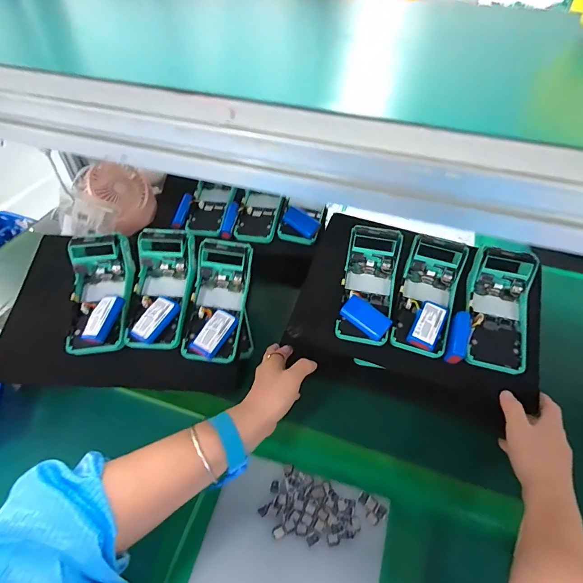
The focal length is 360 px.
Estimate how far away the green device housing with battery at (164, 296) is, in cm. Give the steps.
Endpoints: (170, 229), (155, 349)
Actual size ≈ 17.5 cm
Size in the image = √((170 − 155)² + (349 − 229)²) = 121 px
Distance from the camera = focal length × actual size ÷ size in the image = 360 × 17.5 ÷ 121 = 52.1 cm
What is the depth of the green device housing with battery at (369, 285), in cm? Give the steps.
Endpoints: (377, 227), (360, 343)
Actual size ≈ 17.3 cm
Size in the image = √((377 − 360)² + (343 − 227)²) = 117 px
Distance from the camera = focal length × actual size ÷ size in the image = 360 × 17.3 ÷ 117 = 53.2 cm
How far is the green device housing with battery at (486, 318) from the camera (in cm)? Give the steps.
Endpoints: (506, 250), (484, 368)
Actual size ≈ 16.7 cm
Size in the image = √((506 − 484)² + (368 − 250)²) = 120 px
Distance from the camera = focal length × actual size ÷ size in the image = 360 × 16.7 ÷ 120 = 50.1 cm
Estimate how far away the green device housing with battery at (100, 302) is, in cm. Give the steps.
Endpoints: (101, 235), (99, 353)
Actual size ≈ 16.9 cm
Size in the image = √((101 − 99)² + (353 − 235)²) = 118 px
Distance from the camera = focal length × actual size ÷ size in the image = 360 × 16.9 ÷ 118 = 51.6 cm
